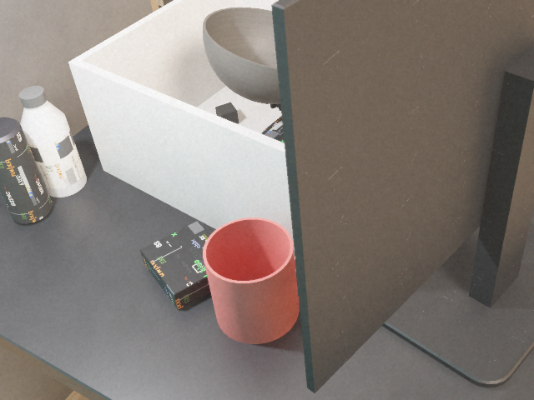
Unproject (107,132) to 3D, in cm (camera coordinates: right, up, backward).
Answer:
(-20.2, 8.5, -87.3)

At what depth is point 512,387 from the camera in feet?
2.110

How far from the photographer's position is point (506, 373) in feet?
2.111

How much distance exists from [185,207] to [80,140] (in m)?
0.244

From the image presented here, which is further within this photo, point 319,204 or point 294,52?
point 319,204

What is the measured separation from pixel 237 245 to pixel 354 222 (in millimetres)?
283

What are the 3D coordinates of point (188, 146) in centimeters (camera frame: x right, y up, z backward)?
(-8.7, 6.0, -76.7)

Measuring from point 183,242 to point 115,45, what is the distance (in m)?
0.271

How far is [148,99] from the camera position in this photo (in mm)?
765

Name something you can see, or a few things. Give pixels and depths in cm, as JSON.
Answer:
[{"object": "box", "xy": [179, 264], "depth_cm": 76.2}, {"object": "bottle", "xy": [51, 143], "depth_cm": 85.4}]

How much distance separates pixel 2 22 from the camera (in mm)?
1078

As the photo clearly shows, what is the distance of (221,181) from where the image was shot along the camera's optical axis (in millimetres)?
766

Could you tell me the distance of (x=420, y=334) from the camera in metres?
0.685

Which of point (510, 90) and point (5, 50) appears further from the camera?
point (5, 50)

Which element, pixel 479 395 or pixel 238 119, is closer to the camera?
pixel 479 395

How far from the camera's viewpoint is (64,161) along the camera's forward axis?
2.881 feet

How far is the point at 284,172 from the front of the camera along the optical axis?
26.83 inches

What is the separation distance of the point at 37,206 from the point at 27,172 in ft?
0.173
